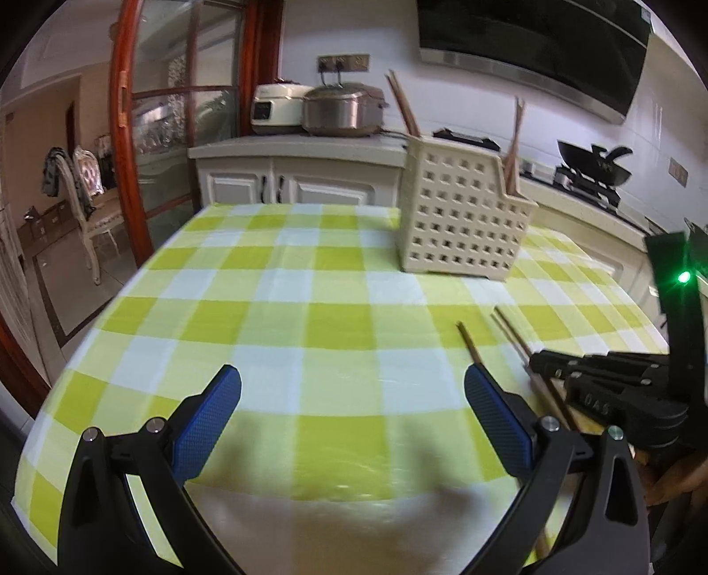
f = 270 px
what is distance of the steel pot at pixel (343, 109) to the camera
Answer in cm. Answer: 74.5 centimetres.
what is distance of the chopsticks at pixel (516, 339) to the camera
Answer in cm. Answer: 22.5 centimetres.
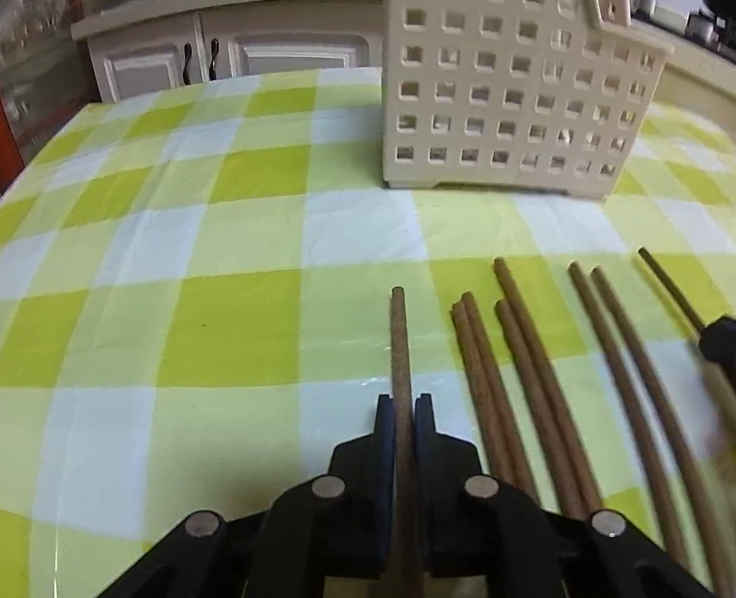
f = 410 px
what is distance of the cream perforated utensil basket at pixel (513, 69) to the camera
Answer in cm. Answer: 16.1 centimetres.
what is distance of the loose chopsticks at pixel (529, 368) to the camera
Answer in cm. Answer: 14.1 centimetres.
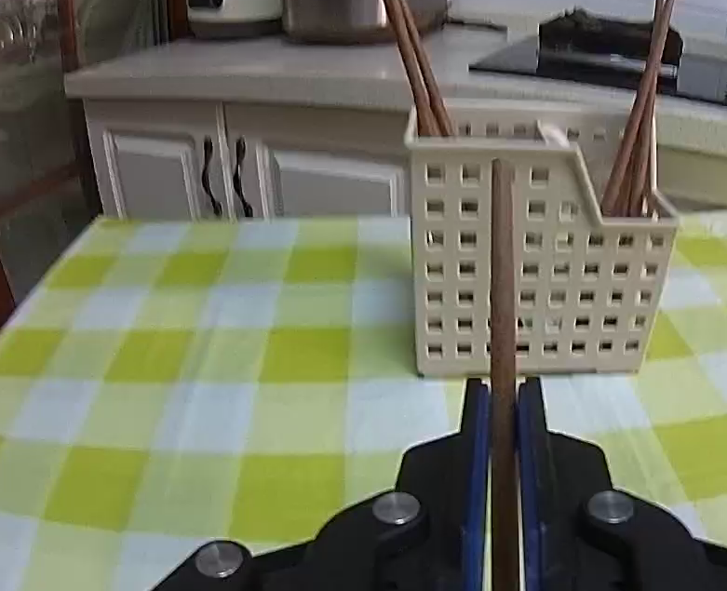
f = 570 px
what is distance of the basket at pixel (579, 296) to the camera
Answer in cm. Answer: 30.3 centimetres.
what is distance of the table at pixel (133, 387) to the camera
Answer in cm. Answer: 35.2 centimetres.
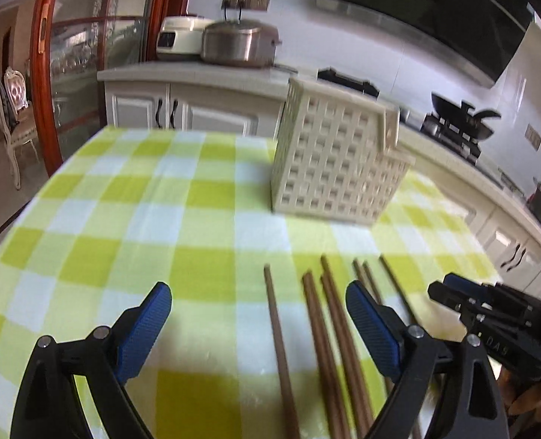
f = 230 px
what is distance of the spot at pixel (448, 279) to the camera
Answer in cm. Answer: 18.1 centimetres.
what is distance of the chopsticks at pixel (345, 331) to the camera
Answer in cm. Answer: 17.1 centimetres.
